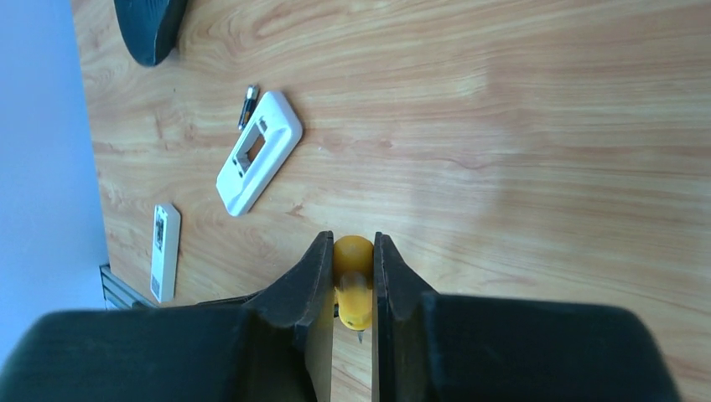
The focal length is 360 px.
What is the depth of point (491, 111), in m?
0.193
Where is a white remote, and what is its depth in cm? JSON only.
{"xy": [166, 217], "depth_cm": 45.6}
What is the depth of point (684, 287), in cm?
15.2
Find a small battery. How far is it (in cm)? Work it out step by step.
Position in the image: (252, 90)
Endpoints: (243, 128), (254, 84)
Apparent size = √((254 − 243)² + (128 − 84)²) = 45 px
Real size ≈ 4.2 cm
Depth = focal length × real size ÷ apparent size = 360 × 4.2 ÷ 45 = 33.6 cm
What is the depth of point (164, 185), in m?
0.490
